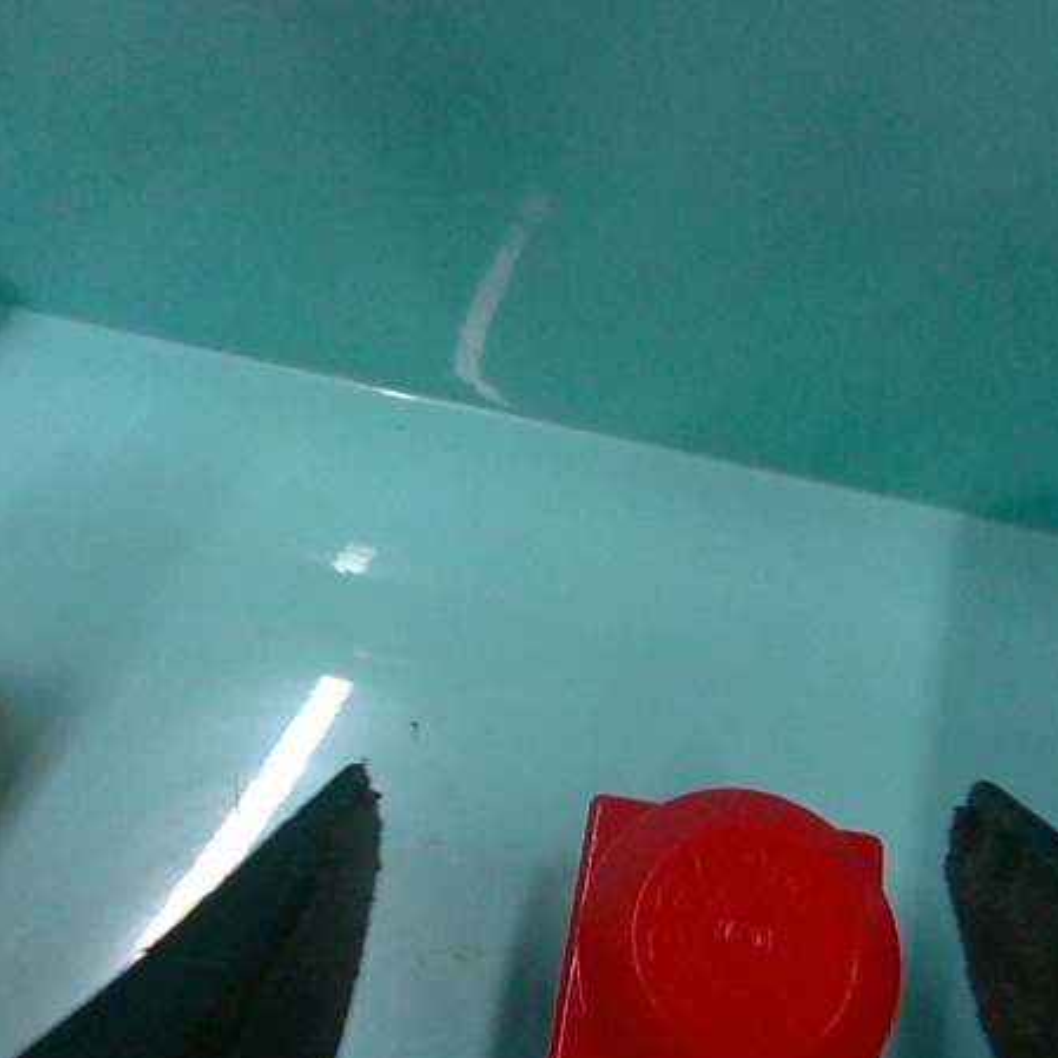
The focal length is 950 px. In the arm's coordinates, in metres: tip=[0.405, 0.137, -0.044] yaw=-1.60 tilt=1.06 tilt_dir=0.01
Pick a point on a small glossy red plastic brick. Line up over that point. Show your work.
Small glossy red plastic brick: pixel (726, 967)
Where the gripper would land: (655, 804)
Offset right in the image ≈ 0.006 m
Offset up in the image ≈ -0.019 m
Image right, in the arm's axes = (cos(yaw), sin(yaw)) = (cos(-1.60), sin(-1.60)) = (-0.029, -1.000)
Image up, in the arm's axes = (-sin(yaw), cos(yaw)) = (1.000, -0.029)
Move = offset right * image right + offset up * image up = 0.006 * (-0.029, -1.000) + (-0.019) * (1.000, -0.029) = (-0.019, -0.005) m
Target = tip + move = (0.405, 0.137) + (-0.019, -0.005) = (0.386, 0.132) m
Length of the move = sqrt((-0.019)^2 + (-0.005)^2) = 0.01965 m
Already lined up (within 0.02 m)? 0.01965 < 0.02, so yes
